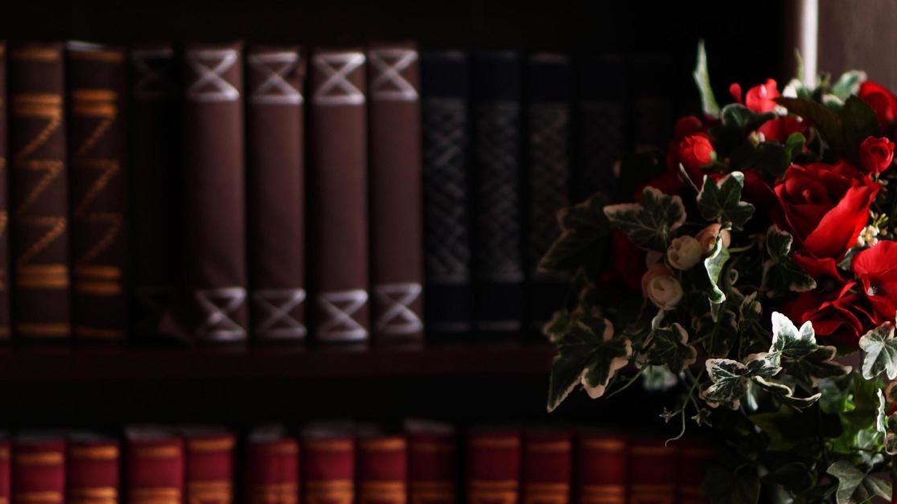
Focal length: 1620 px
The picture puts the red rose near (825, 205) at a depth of 1.05 meters.
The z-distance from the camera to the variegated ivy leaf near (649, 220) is 1.10 meters.
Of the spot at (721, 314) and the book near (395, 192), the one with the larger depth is the book near (395, 192).
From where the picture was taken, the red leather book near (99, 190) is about 1.30 meters away.
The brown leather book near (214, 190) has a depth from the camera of 1.30 meters.
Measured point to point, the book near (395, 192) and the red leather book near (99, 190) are 0.24 meters apart.
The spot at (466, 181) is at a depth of 1.36 meters.
